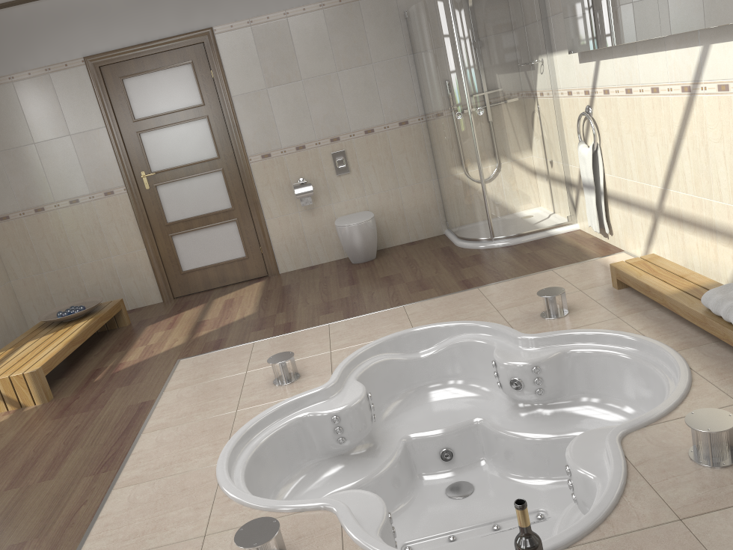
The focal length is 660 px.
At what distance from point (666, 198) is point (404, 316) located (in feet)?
5.39

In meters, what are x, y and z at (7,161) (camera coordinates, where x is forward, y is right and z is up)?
(5.54, -2.99, 0.95)

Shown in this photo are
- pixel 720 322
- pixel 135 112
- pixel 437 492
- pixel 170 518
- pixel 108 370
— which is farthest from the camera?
pixel 135 112

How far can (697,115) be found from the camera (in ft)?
10.4

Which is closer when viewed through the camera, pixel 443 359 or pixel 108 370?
pixel 443 359

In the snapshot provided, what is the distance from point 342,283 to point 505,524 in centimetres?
252

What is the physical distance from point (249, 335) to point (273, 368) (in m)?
0.91

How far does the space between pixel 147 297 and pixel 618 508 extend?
4.77m

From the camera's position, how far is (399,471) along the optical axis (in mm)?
3363

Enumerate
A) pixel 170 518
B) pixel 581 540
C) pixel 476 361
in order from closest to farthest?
1. pixel 581 540
2. pixel 170 518
3. pixel 476 361

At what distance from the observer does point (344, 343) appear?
3922mm

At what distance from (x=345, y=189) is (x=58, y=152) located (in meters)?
2.41

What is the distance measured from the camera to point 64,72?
5.40 metres

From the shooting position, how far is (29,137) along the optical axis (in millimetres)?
5506

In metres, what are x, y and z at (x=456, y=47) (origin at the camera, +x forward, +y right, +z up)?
(4.81, 0.65, 1.65)

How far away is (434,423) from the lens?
357cm

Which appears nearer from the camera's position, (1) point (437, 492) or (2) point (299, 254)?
(1) point (437, 492)

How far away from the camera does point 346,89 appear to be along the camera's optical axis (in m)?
5.60

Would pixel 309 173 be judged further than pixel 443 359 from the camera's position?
Yes

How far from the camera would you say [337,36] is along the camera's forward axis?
216 inches

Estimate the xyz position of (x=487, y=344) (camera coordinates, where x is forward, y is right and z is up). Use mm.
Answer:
(3601, 656, -378)

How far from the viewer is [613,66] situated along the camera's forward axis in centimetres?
390

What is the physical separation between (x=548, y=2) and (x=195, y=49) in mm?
2795
